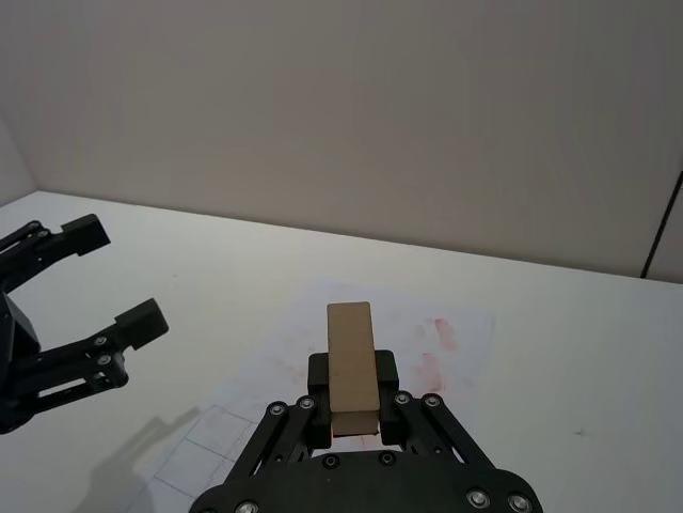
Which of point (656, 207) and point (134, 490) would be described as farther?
point (656, 207)

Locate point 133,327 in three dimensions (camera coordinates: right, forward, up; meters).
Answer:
(-0.093, 0.189, -0.032)

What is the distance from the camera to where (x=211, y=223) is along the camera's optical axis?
58.3 centimetres

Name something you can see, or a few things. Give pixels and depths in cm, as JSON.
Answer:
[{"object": "stamp", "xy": [351, 356], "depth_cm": 16.2}]

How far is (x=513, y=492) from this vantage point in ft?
0.33

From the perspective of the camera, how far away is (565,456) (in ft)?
0.93

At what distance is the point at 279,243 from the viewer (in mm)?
533

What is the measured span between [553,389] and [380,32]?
0.34 metres

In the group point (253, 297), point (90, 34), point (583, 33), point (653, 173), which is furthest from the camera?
point (90, 34)

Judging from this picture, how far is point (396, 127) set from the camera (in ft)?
1.41

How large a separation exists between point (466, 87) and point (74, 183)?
0.63m

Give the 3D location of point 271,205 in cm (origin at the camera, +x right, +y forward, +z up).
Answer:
(-9.1, 55.3, 6.7)

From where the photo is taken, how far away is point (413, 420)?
0.457ft

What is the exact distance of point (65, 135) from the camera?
2.062 ft

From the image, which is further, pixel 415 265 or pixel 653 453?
pixel 415 265

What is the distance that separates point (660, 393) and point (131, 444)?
0.41 m

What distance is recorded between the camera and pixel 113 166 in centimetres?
62.7

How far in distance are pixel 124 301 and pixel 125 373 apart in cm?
30.5
